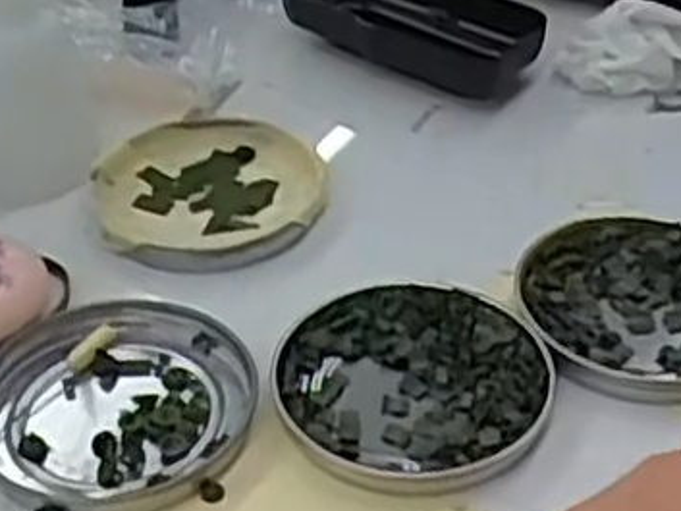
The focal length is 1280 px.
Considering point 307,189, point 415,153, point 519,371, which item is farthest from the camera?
point 415,153

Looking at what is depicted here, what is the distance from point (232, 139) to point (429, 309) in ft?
0.40

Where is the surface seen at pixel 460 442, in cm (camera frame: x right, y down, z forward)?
(3.3, 5.1, 35.0)

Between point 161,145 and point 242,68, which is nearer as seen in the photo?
point 161,145

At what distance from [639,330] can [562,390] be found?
0.129 ft

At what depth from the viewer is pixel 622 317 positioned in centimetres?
39.9

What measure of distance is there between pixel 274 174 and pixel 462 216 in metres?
0.08

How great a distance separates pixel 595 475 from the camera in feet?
1.15

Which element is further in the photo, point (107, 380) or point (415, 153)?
point (415, 153)

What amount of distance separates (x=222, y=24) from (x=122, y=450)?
24.1 cm

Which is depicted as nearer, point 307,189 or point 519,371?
point 519,371

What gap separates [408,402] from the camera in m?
0.37

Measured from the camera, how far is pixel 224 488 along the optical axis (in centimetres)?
34.8

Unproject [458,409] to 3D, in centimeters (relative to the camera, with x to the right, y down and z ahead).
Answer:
(3.3, 4.3, 36.2)

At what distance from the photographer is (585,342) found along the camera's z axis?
387mm

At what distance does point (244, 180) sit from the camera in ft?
1.53

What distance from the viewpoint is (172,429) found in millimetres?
362

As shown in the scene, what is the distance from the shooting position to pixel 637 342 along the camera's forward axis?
15.41 inches

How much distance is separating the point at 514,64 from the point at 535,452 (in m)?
0.21

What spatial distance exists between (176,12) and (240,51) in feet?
0.15

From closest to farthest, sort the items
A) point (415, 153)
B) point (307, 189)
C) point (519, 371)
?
point (519, 371) < point (307, 189) < point (415, 153)

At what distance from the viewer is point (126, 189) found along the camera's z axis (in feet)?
1.50

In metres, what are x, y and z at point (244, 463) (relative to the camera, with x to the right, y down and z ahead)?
(-0.026, 0.057, 0.354)
